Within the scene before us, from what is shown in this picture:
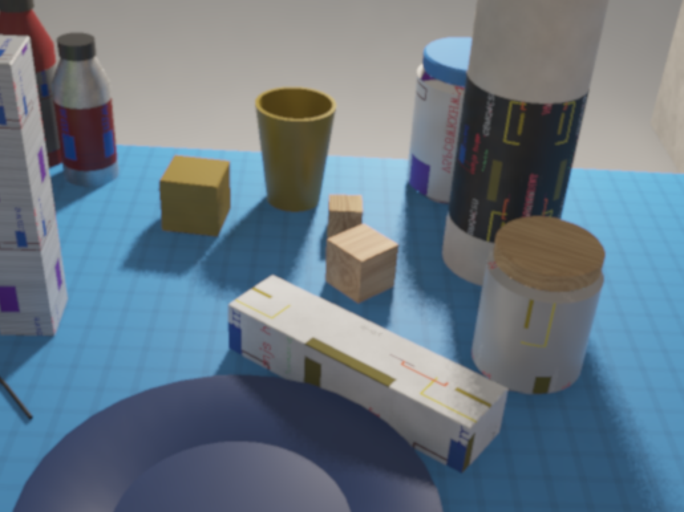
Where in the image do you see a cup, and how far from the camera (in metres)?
(294, 145), 0.769 metres

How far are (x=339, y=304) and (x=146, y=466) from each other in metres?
0.209

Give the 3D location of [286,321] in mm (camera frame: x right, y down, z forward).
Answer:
(-36, 43, 619)

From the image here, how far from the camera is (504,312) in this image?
599 millimetres

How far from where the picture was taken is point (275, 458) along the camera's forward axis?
56.2cm

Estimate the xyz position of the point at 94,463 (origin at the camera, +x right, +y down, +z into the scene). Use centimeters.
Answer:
(-14.2, 11.9, 54.2)

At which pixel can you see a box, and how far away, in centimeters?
(368, 369), 58.3 centimeters

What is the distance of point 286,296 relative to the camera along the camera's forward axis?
64.3 cm

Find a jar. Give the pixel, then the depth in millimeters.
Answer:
(538, 304), 582 millimeters

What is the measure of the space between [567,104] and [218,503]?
354mm

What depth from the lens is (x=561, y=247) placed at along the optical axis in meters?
0.597

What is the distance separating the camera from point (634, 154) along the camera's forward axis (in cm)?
236.8

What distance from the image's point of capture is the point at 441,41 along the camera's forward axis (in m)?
0.818

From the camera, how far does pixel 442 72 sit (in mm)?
777

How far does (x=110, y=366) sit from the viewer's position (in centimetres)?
63.1
